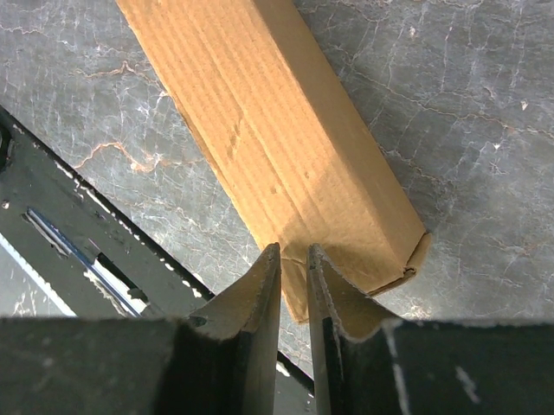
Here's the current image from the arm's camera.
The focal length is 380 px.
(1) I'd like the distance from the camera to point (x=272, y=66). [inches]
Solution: Point (x=272, y=66) appears at a camera distance of 5.9 in.
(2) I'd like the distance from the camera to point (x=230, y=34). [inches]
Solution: Point (x=230, y=34) appears at a camera distance of 6.0 in.
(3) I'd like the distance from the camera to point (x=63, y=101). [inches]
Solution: Point (x=63, y=101) appears at a camera distance of 13.9 in.
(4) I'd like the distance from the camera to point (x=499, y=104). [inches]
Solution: Point (x=499, y=104) appears at a camera distance of 7.6 in.
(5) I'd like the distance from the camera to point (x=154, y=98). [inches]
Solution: Point (x=154, y=98) appears at a camera distance of 11.9 in.
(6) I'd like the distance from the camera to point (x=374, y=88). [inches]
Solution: Point (x=374, y=88) appears at a camera distance of 8.7 in.
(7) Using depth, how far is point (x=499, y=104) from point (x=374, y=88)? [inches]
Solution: The vector from point (x=499, y=104) to point (x=374, y=88) has a length of 2.7 in.
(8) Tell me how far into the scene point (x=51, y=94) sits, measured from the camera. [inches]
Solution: Relative to the camera, point (x=51, y=94) sits at a depth of 14.1 in.
